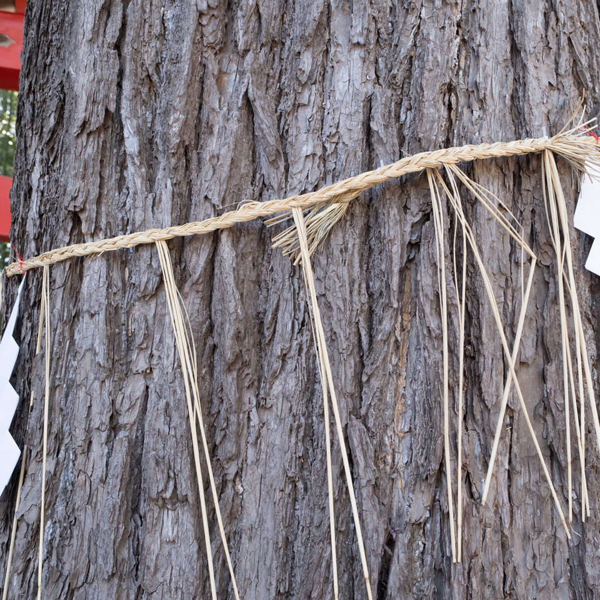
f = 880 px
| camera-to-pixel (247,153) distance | 1.59 metres |
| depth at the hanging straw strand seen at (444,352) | 1.46 metres |
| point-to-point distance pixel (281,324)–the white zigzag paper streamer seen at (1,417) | 0.57 metres |
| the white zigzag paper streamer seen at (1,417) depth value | 1.66 metres |
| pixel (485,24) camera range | 1.57 metres |
